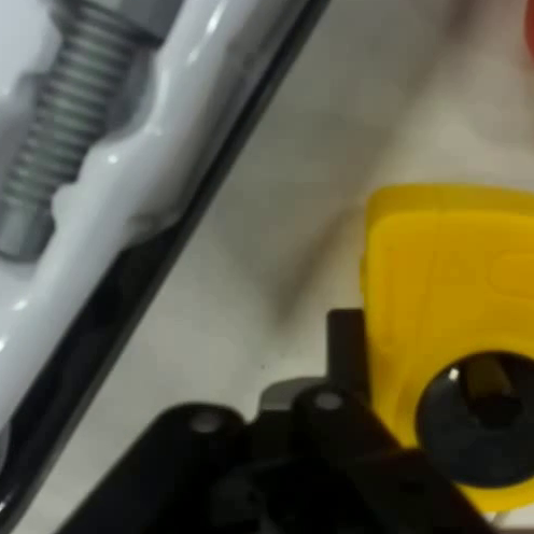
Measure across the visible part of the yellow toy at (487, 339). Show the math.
Real size: about 6.4 cm
Edges: (475, 186), (502, 509)
Size in the image = sqrt((502 - 475)^2 + (509 - 186)^2) = 324 px
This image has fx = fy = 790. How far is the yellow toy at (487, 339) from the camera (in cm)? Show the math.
Distance from the camera = focal length * real size / size in the image = 790 * 6.4 / 324 = 15.6 cm
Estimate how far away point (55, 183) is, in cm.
12.2
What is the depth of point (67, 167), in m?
0.122
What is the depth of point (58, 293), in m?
0.124
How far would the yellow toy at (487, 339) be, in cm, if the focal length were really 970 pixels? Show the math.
Distance from the camera = focal length * real size / size in the image = 970 * 6.4 / 324 = 19.2 cm
